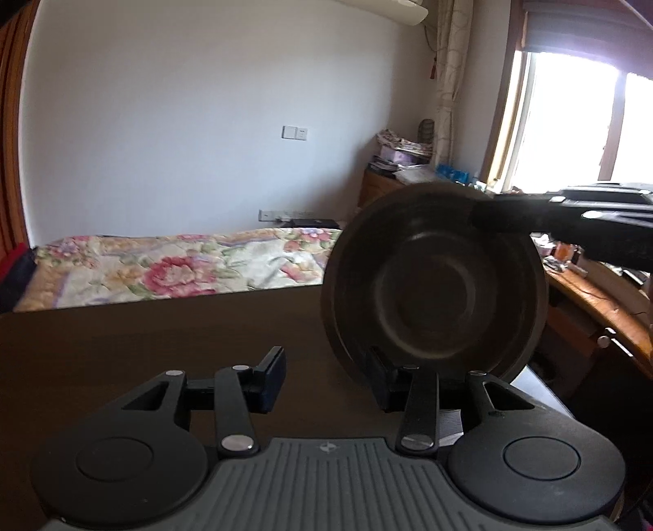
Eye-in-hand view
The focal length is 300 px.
Depth to point <258, 215>, please.
(A) 2 ft
(B) 6 ft
(C) 3 ft
(D) 1 ft
Answer:
(B)
Depth to point <266, 104>, please.
(A) 8 ft
(B) 5 ft
(C) 13 ft
Answer:
(B)
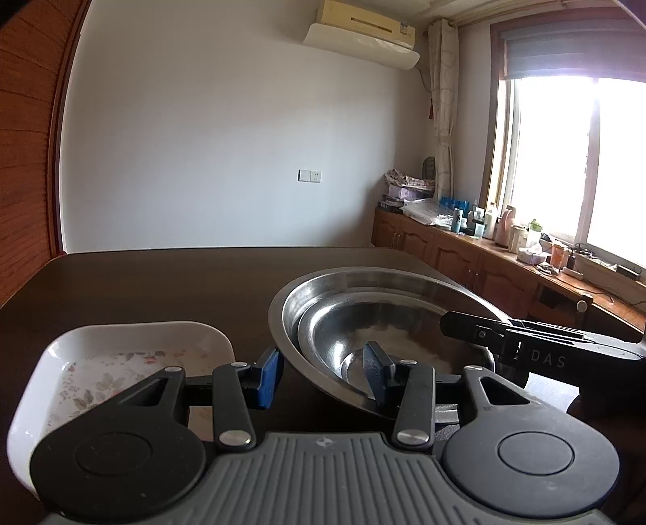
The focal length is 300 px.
Depth to point <108, 227>, please.
(A) 6 ft
(B) 3 ft
Answer:
(A)
Depth to point <257, 179>, please.
(A) 1 ft
(B) 3 ft
(C) 6 ft
Answer:
(C)
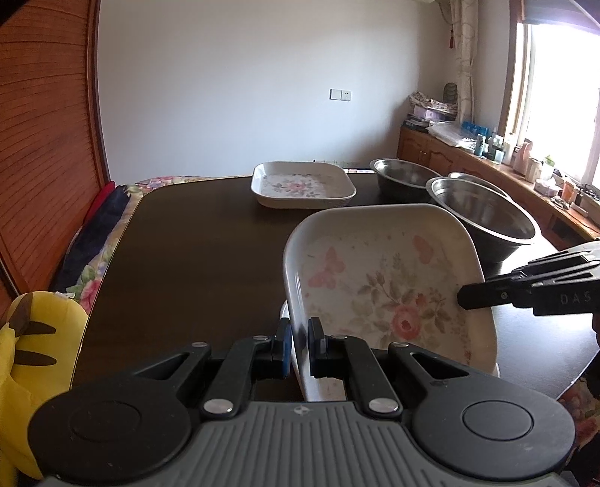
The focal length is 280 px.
Depth to point <264, 80>, please.
Answer:
5 ft.
Depth to point <518, 148>, please.
(A) 4 ft
(B) 3 ft
Answer:
(A)
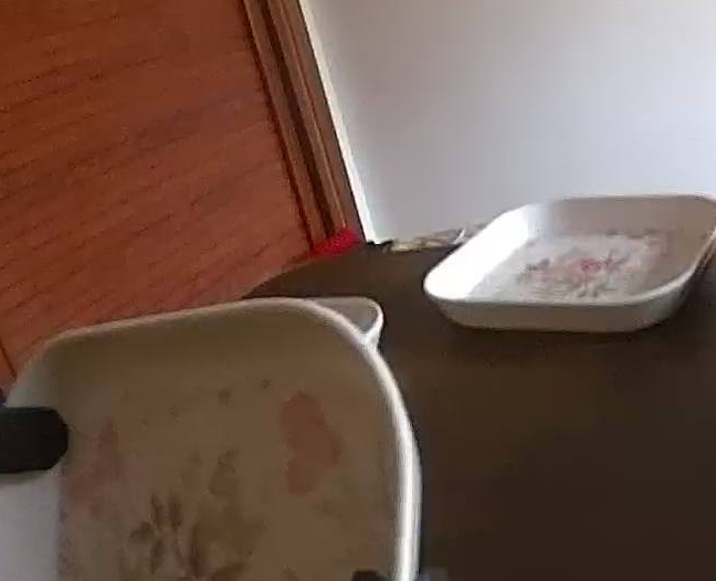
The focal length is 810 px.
Depth to point <516, 146>, please.
(A) 4 ft
(B) 28 ft
(C) 8 ft
(D) 14 ft
Answer:
(C)
Depth to point <155, 281>, please.
(A) 2 ft
(B) 4 ft
Answer:
(B)
